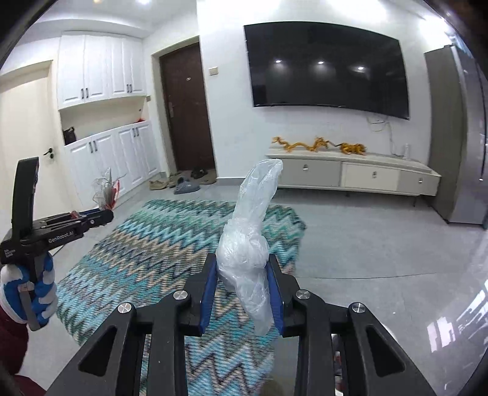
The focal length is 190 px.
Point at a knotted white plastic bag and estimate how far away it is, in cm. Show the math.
Position in the image: (247, 250)
Edge pixels: (218, 244), (269, 247)
Size in the image = √((269 − 218)² + (247 − 244)²) = 51 px
Physical size ≈ 3.2 cm
Distance from the camera = focal length × physical size ÷ size in the image = 190 × 3.2 ÷ 51 = 11.9 cm
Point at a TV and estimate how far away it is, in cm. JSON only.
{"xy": [326, 64], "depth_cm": 112.2}
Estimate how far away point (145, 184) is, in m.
2.391
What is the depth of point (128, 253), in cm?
44.7
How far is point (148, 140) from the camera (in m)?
2.347
